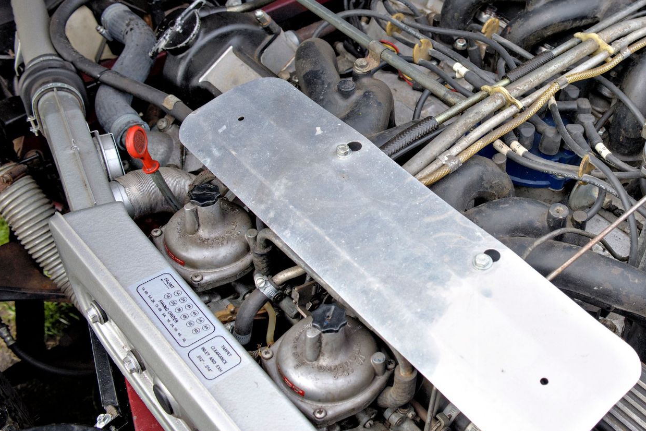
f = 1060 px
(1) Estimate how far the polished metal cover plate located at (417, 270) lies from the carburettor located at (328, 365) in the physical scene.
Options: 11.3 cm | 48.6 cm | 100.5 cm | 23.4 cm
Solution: 11.3 cm
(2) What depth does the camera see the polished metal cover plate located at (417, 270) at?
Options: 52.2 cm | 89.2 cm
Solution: 89.2 cm
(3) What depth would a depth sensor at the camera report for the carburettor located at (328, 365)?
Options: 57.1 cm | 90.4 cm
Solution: 90.4 cm
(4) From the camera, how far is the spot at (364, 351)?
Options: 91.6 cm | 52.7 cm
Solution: 91.6 cm
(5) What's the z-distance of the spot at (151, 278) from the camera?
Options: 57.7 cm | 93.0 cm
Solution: 93.0 cm
